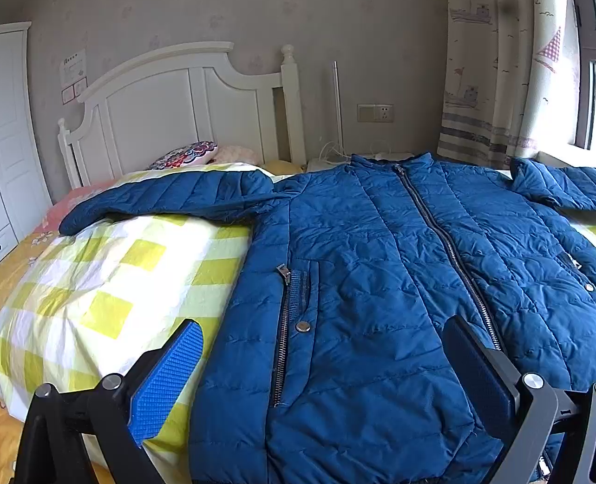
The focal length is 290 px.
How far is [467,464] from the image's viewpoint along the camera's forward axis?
116mm

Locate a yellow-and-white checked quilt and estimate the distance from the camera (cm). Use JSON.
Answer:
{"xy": [103, 287], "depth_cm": 28.6}

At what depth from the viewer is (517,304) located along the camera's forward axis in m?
0.209

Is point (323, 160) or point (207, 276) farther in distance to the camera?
point (323, 160)

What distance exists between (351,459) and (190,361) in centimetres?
12.3

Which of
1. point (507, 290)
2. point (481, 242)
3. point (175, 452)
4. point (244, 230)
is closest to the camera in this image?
point (175, 452)

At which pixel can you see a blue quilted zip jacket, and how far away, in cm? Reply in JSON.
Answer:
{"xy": [382, 278], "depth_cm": 27.6}

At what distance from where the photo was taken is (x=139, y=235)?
377 mm

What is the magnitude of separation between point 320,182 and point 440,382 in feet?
1.380

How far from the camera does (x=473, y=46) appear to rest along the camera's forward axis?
73.8 cm

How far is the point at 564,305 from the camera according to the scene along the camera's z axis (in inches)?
7.42

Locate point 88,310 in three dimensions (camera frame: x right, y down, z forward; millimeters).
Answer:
(-244, 77, 258)

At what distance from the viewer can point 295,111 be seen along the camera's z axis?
1.182 meters

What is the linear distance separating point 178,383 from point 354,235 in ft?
0.985

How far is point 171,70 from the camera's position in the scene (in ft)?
3.579

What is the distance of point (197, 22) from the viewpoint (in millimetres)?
1003

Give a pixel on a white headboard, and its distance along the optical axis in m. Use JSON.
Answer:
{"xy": [173, 106], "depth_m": 1.186}

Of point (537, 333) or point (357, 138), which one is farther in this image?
point (357, 138)

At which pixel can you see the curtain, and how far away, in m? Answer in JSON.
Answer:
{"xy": [498, 50], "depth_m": 0.593}

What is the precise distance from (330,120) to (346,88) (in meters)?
0.171

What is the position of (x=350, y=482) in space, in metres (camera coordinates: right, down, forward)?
(0.028, 0.145, 0.126)
